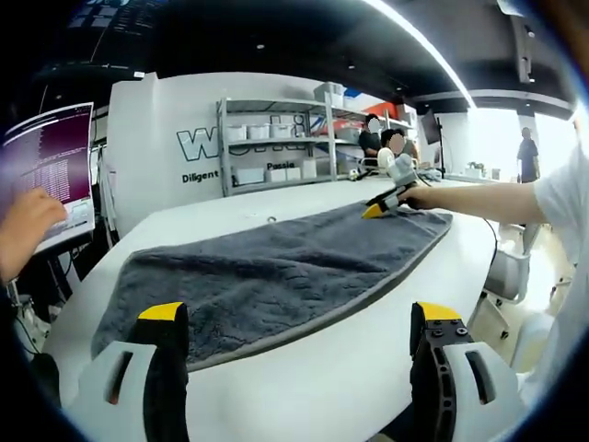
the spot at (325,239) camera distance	34 centimetres
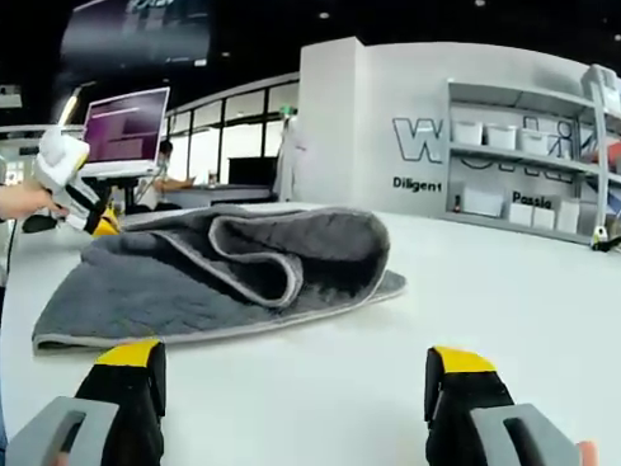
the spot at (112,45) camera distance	50 centimetres
